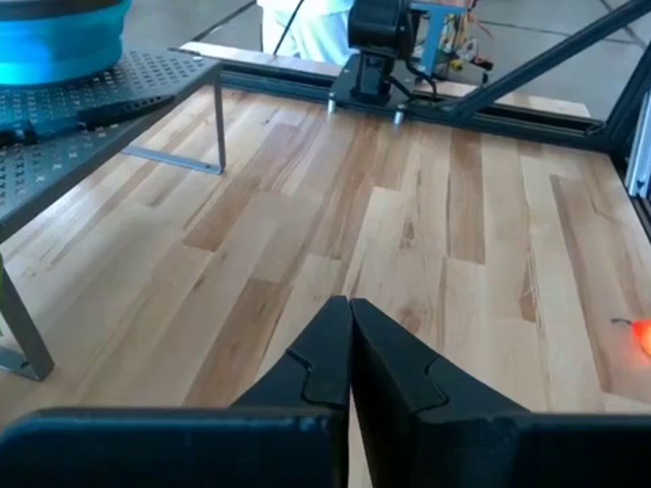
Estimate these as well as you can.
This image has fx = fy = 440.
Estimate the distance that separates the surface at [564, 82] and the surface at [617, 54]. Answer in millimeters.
942 millimeters
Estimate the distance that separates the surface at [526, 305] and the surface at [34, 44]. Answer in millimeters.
477 millimeters
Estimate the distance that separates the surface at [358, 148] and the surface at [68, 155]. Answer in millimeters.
394 millimeters
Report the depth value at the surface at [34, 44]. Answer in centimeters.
33.0 centimeters
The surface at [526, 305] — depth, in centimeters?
41.9 centimeters
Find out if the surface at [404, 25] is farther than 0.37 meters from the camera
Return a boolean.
True
